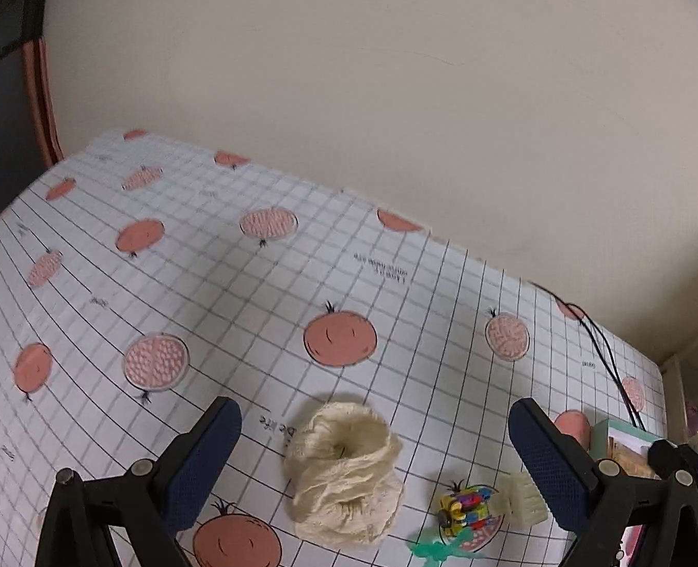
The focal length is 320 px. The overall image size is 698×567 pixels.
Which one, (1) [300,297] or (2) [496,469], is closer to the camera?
(2) [496,469]

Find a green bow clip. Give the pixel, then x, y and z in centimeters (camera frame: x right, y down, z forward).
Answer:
(434, 554), at (6.4, 21.2, 17.5)

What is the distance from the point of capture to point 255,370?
0.889 feet

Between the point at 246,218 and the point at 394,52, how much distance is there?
0.302 meters

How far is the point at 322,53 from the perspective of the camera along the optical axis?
1.249ft

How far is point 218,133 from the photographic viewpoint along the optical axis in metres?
0.549

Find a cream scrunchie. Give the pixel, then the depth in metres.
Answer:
(346, 476), 0.189 metres

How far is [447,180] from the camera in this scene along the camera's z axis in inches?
17.46

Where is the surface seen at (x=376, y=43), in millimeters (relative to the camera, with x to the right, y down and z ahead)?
(30, -333, 344)

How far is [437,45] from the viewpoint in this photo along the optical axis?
0.316 meters

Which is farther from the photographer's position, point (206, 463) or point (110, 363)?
point (110, 363)

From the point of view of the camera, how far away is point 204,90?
1.606 ft

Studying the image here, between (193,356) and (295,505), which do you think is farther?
(193,356)

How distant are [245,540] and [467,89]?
0.539 metres

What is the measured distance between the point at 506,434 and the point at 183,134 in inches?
31.07

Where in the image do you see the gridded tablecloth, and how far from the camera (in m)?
(220, 285), 0.322 m

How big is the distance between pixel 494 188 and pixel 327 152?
0.272 metres

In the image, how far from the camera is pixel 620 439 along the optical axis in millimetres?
258

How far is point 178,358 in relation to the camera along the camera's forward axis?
26.3cm

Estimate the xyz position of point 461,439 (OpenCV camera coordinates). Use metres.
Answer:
(0.104, 0.145, 0.258)

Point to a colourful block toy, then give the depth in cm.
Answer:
(465, 507), 18.7 cm
